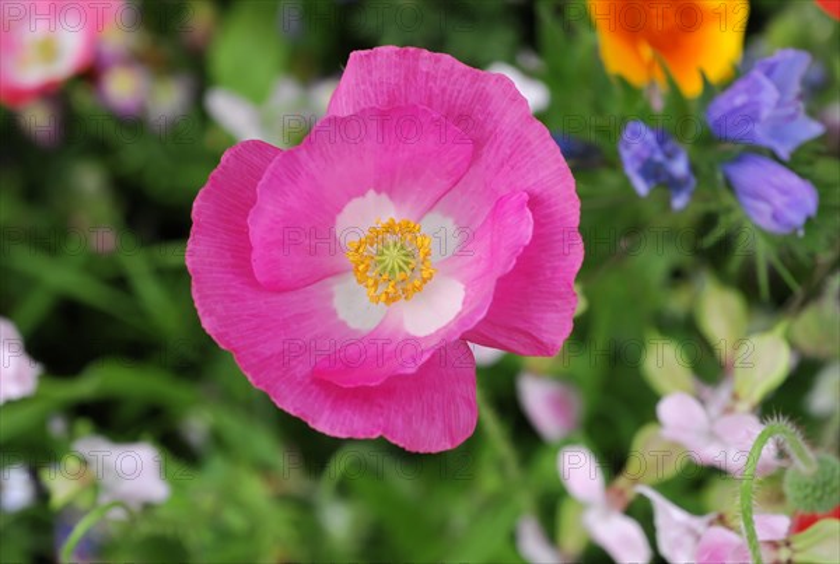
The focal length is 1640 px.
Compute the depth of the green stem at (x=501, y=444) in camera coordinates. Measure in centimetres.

33.3 cm

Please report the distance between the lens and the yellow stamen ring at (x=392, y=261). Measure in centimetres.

29.6 cm

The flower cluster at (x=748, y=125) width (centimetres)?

3.6 cm

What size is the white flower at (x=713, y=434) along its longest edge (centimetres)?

2.4 cm

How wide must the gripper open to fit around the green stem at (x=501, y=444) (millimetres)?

3 mm

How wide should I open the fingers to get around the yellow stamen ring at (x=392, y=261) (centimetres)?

1.6 cm

